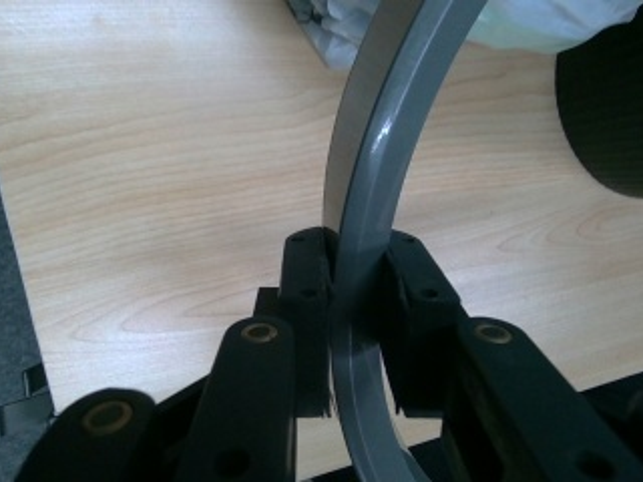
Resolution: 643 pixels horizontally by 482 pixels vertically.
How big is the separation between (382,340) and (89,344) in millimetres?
237

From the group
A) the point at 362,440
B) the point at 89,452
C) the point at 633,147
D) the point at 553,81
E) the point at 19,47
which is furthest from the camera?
the point at 553,81

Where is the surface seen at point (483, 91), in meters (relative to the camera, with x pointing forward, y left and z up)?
(0.325, -0.119, 0.111)

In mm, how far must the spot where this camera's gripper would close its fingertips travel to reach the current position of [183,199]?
186

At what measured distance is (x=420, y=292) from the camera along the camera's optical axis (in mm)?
78

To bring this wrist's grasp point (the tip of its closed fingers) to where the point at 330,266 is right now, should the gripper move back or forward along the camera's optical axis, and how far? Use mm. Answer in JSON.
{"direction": "back", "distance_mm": 20}

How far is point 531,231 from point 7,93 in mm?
370

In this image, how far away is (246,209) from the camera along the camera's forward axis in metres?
0.283

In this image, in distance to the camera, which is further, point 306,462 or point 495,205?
point 495,205

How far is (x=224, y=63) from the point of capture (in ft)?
0.886

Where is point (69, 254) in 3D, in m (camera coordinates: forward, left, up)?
(0.255, 0.152, -0.008)

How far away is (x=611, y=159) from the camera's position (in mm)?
331

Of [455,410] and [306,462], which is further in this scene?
[306,462]

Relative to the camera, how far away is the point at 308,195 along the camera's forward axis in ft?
0.966

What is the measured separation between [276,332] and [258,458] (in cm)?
2.5

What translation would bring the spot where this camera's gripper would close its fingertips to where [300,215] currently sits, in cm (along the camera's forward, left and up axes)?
(18.1, 2.1, 2.4)

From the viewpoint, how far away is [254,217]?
285 millimetres

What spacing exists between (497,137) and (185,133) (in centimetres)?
22.7

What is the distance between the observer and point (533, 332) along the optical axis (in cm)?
36.2

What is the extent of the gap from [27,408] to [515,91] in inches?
16.19

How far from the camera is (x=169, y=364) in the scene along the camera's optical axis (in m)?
0.279

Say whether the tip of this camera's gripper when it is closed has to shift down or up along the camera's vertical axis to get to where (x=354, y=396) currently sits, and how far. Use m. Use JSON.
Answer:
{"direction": "down", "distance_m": 0.027}

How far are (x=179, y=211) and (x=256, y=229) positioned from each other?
5.0 centimetres

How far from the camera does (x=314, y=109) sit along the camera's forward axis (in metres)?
0.290

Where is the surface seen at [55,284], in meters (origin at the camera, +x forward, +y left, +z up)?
(0.254, 0.160, -0.026)

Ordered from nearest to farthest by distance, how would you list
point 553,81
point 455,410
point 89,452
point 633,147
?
1. point 89,452
2. point 455,410
3. point 633,147
4. point 553,81

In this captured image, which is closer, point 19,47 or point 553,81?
point 19,47
